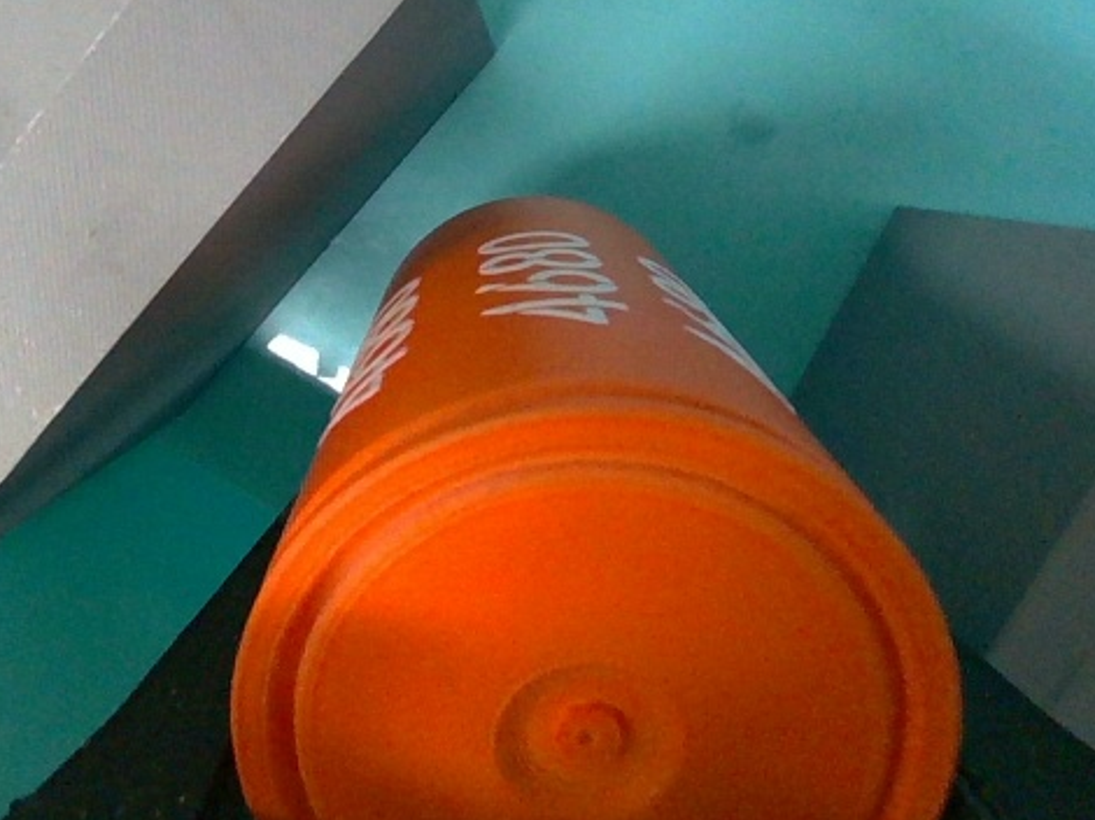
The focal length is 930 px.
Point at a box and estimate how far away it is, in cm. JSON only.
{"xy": [73, 29], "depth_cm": 9.9}
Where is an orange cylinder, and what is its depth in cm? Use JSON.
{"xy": [581, 599], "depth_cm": 5.6}
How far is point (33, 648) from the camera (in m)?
0.121
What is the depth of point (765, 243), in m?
0.161
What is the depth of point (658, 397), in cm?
5.8
